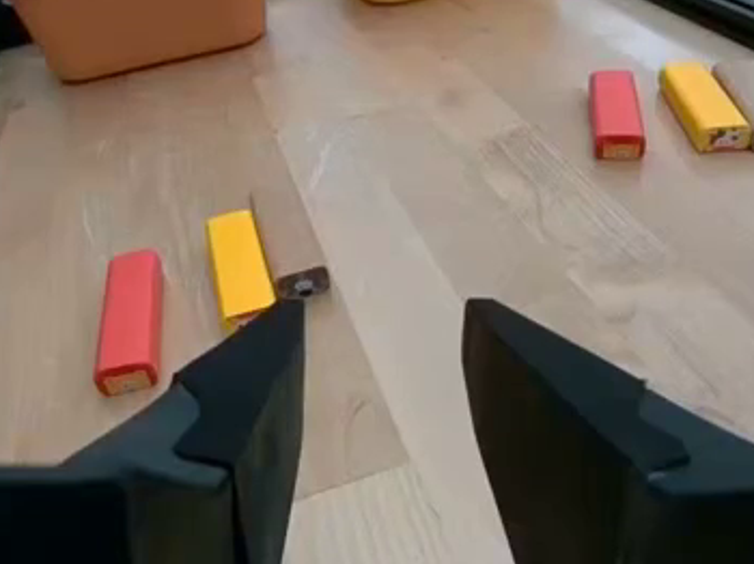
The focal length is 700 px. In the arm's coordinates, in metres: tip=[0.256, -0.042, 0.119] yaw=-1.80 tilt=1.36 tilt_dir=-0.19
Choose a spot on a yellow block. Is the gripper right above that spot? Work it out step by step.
Yellow block: at (231, 233)
Going straight down, the gripper lands: below the image
Offset right in the image ≈ -0.078 m
Offset up in the image ≈ 0.192 m
Image right, in the arm's axes = (cos(yaw), sin(yaw)) = (cos(-1.80), sin(-1.80)) = (-0.227, -0.974)
Image up, in the arm's axes = (-sin(yaw), cos(yaw)) = (0.974, -0.227)
Move = offset right × image right + offset up × image up = -0.078 × (-0.227, -0.974) + 0.192 × (0.974, -0.227) = (0.205, 0.032) m
Target = tip + move = (0.256, -0.042) + (0.205, 0.032) = (0.461, -0.010) m
Length of the move = √(0.205² + 0.032²) = 0.207 m
Lined up (within 0.02 m)? 0.207 ≥ 0.02, so no
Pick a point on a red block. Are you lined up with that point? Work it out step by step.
Red block: at (132, 308)
Going straight down, the gripper lands: below the image
Offset right in the image ≈ -0.118 m
Offset up in the image ≈ 0.147 m
Image right, in the arm's axes = (cos(yaw), sin(yaw)) = (cos(-1.80), sin(-1.80)) = (-0.227, -0.974)
Image up, in the arm's axes = (-sin(yaw), cos(yaw)) = (0.974, -0.227)
Move = offset right × image right + offset up × image up = -0.118 × (-0.227, -0.974) + 0.147 × (0.974, -0.227) = (0.170, 0.082) m
Target = tip + move = (0.256, -0.042) + (0.170, 0.082) = (0.426, 0.040) m
Length of the move = √(0.170² + 0.082²) = 0.189 m
Lined up (within 0.02 m)? 0.189 ≥ 0.02, so no
